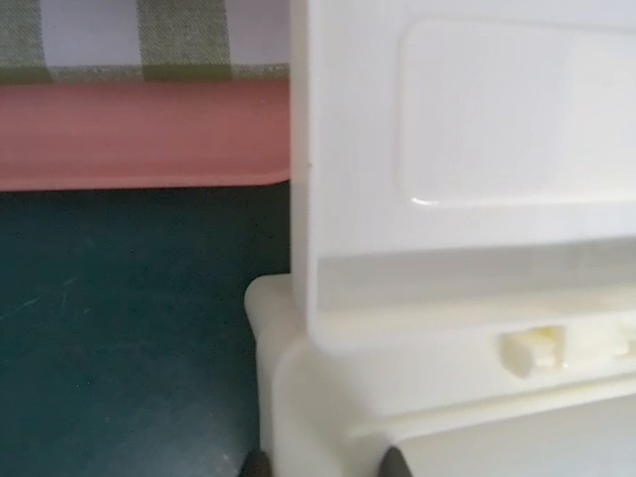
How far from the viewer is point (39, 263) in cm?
13.4

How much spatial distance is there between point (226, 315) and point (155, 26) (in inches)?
3.19

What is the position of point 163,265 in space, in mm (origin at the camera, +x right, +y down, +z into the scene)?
(-46, 7, 142)

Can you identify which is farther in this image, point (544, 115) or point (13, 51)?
point (13, 51)

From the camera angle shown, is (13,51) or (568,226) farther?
(13,51)

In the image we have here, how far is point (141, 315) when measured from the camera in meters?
0.14

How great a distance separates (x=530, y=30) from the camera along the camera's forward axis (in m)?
0.08

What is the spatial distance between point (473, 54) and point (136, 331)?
11.6cm

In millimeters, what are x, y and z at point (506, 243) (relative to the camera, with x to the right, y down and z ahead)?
(35, 1, 88)

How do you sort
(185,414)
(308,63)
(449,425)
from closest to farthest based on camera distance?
(308,63), (449,425), (185,414)

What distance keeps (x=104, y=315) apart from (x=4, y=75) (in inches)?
2.58

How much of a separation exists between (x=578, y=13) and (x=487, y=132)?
0.089ft

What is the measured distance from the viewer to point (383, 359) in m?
0.08

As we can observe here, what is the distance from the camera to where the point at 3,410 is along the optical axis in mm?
136

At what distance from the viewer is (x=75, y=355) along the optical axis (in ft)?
0.46

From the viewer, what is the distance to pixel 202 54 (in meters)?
0.13

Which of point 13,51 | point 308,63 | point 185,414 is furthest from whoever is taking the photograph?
point 185,414

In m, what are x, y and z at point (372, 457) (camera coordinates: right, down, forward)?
(0.010, 0.037, 0.087)

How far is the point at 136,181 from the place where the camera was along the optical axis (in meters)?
0.13

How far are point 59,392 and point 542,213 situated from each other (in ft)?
0.45

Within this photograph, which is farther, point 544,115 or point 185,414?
point 185,414

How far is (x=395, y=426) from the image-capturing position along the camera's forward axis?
8.7 cm
